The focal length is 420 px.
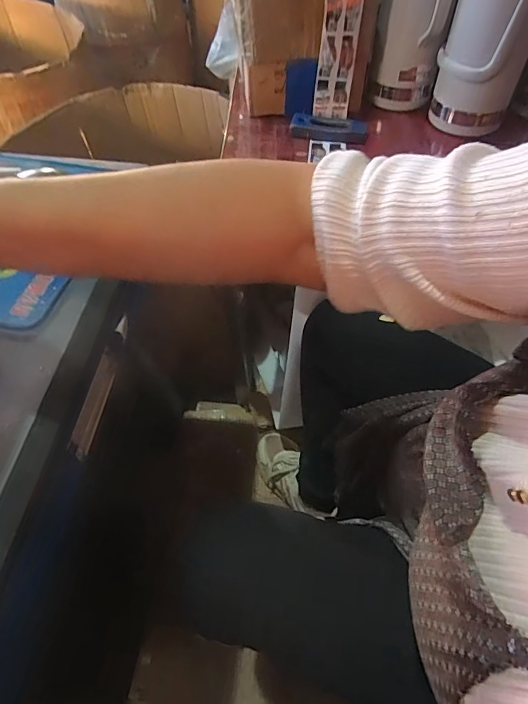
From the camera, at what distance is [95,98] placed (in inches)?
42.55

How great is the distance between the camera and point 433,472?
31.2 centimetres

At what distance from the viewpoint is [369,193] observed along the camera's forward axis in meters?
0.247

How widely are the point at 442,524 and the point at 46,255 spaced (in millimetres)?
305

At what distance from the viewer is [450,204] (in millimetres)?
218

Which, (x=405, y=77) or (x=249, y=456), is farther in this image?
(x=249, y=456)

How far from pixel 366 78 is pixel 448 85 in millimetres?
158

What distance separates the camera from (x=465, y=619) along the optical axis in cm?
25.9

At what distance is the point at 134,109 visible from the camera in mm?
1146

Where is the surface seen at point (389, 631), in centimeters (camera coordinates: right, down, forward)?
(12.5, 27.3, 42.2)

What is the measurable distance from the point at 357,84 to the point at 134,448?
0.873 meters

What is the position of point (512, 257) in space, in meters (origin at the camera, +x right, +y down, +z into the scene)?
(0.130, -0.049, 0.209)

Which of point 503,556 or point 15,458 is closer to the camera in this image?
point 503,556

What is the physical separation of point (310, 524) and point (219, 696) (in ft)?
1.550

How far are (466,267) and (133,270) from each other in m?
0.212

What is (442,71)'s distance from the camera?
2.279 feet

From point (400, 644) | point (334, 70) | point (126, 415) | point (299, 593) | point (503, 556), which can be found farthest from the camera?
point (126, 415)

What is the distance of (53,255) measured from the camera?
0.887 feet

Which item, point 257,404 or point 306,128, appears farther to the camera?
point 257,404

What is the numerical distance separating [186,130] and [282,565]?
1.128 metres

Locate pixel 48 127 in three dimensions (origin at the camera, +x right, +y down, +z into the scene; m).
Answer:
(-0.560, -0.588, 1.087)

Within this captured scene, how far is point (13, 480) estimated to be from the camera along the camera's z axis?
0.326m

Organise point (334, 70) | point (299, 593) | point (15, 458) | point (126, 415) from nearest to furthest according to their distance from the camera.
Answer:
1. point (15, 458)
2. point (299, 593)
3. point (334, 70)
4. point (126, 415)
